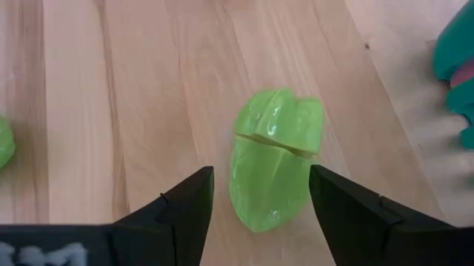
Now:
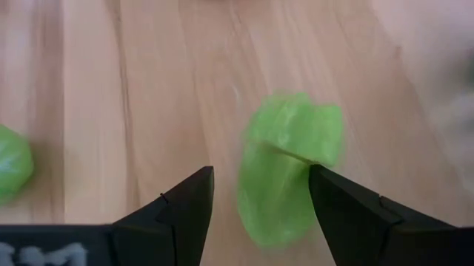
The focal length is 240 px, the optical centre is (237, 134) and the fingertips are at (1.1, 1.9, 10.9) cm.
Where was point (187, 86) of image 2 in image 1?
[172, 76]
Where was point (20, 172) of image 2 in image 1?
[3, 150]
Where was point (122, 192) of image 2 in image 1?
[108, 177]
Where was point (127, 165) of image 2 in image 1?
[113, 150]
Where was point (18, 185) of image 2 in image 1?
[1, 165]
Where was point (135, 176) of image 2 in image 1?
[121, 161]
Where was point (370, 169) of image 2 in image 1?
[345, 155]
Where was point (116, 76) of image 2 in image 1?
[101, 63]
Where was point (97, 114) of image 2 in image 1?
[81, 98]
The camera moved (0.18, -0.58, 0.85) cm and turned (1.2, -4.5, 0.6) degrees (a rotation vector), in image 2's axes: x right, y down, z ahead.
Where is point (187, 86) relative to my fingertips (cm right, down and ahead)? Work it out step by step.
Match in image 1: (172, 76)
Lens distortion: small
With the camera's turn undone = (172, 76) rotated by (-1.2, 4.5, -0.6) degrees = (192, 83)
Shift in x = 192 - 187 = 5 px, too small to triangulate
Depth by eye: about 16.6 cm
Right of the camera = (x - centre x) * depth / focal length = (187 - 237) * 16.6 / 240 = -3.5 cm
Down from the camera = (y - centre y) * depth / focal length = (86 - 134) * 16.6 / 240 = -3.3 cm
Offset = (right, down, depth) - fingertips = (-3.5, -3.3, 16.6) - (1.1, 1.9, 10.9) = (-4.6, -5.2, 5.7) cm
Between the fingers? no
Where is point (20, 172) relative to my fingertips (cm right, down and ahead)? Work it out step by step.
Match in image 1: (3, 150)
Lens distortion: small
With the camera's turn undone = (3, 150) rotated by (-1.2, 4.5, -0.6) degrees = (37, 156)
Shift in x = 37 - 20 = 17 px
Pixels from centre = 37 - 237 = -200 px
Depth = (focal length * move right - pixels from centre * move ahead) / shift = (240 * 0.18 - (-200) * 0.85) / 17 = (43.2 - (-170)) / 17 = 213.2 / 17 = 12.5 cm
Right of the camera: about -11.5 cm
Down from the camera: about 2.0 cm
Offset = (right, down, depth) - fingertips = (-11.5, 2.0, 12.5) - (1.1, 1.9, 10.9) = (-12.6, 0.1, 1.6) cm
Between the fingers? no
